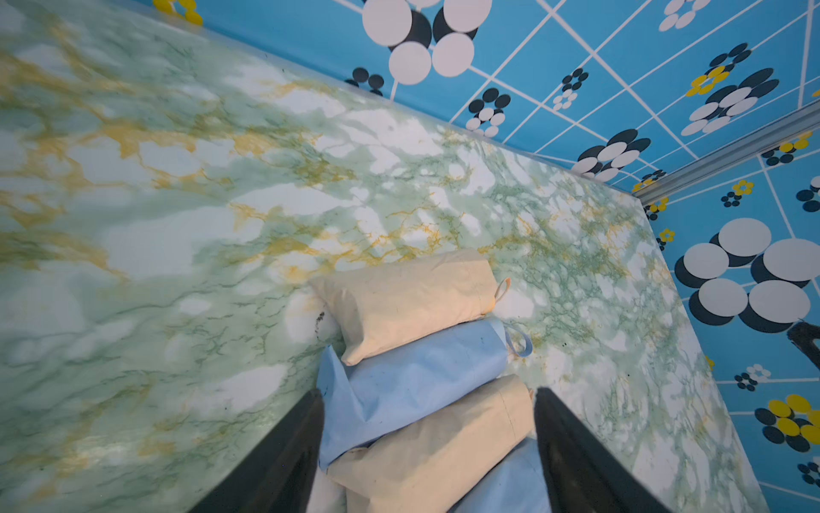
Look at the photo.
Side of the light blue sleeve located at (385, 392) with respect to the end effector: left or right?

With the gripper as reference, the light blue sleeve located at (385, 392) sits to the left.

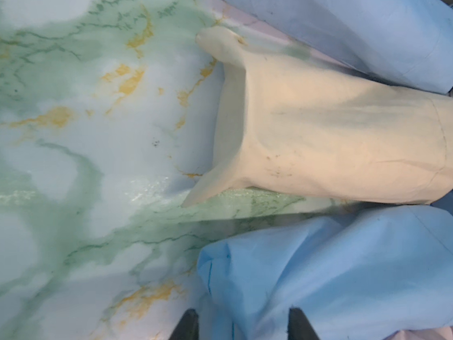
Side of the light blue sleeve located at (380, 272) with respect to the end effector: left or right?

With the gripper as reference, the light blue sleeve located at (380, 272) sits to the right.

